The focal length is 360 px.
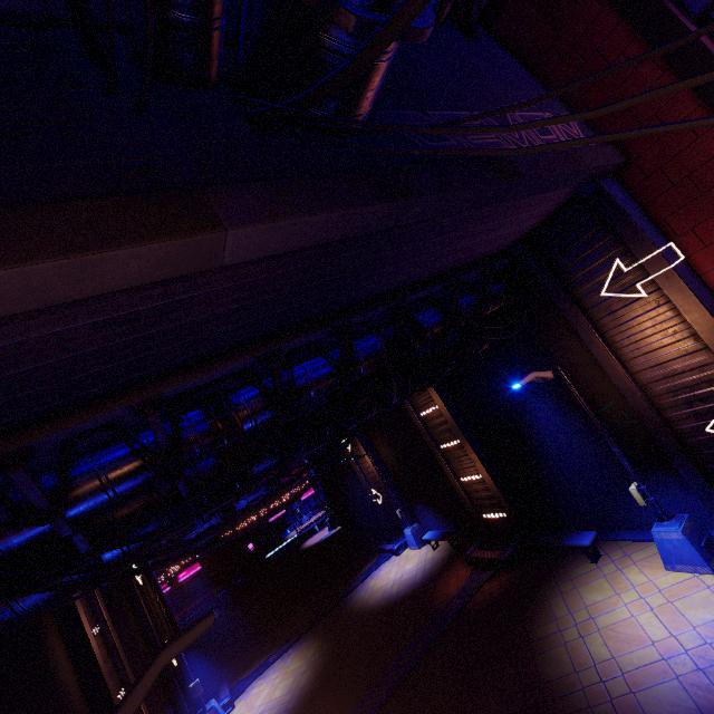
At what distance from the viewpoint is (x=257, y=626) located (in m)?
22.4

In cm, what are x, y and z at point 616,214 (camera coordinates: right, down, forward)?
(587, -322, 808)

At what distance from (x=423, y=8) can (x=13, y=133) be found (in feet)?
10.7

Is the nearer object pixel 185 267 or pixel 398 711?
pixel 185 267

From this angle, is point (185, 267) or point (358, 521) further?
point (358, 521)

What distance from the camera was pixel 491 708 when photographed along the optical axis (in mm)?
8484

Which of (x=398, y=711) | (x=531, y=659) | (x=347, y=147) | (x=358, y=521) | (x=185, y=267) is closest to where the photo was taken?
(x=185, y=267)

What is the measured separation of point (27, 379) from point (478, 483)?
50.4 ft

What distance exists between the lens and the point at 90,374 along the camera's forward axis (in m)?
4.07

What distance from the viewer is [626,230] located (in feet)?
26.4

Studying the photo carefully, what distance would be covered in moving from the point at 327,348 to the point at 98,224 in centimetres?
584

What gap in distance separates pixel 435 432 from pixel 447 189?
42.9ft

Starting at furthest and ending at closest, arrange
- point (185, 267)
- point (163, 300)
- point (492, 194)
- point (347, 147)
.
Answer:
point (492, 194)
point (347, 147)
point (163, 300)
point (185, 267)

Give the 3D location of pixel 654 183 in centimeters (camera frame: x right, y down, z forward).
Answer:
(677, -395, 812)

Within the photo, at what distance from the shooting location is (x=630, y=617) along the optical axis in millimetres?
8656

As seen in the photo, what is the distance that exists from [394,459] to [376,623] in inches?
319

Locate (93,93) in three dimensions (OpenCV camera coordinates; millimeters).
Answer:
(-2512, -2512, 3398)

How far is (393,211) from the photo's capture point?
437 centimetres

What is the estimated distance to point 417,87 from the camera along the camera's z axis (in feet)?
20.1

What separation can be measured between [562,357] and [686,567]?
5.94 meters

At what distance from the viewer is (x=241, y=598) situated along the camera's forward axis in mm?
30812

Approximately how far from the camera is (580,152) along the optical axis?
721cm

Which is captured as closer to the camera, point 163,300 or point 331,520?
point 163,300
